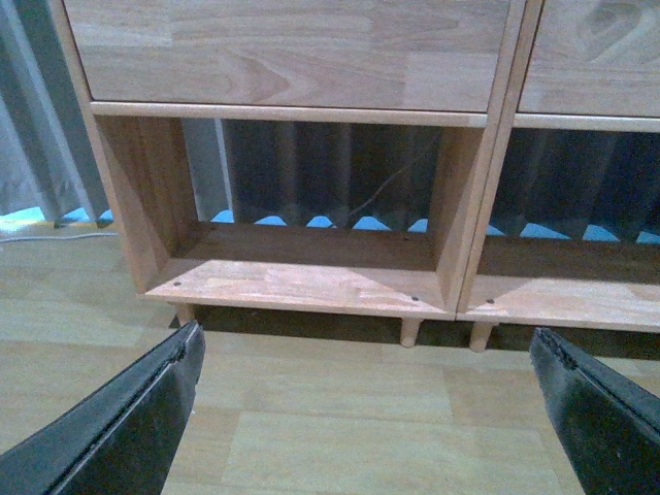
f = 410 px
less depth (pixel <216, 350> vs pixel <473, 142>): Pixel <473, 142>.
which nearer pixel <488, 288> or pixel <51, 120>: Pixel <488, 288>.
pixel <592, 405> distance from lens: 3.2 inches.
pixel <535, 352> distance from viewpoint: 4.0 inches.
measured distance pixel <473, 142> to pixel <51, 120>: 38.5 inches.
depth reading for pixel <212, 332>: 33.6 inches.
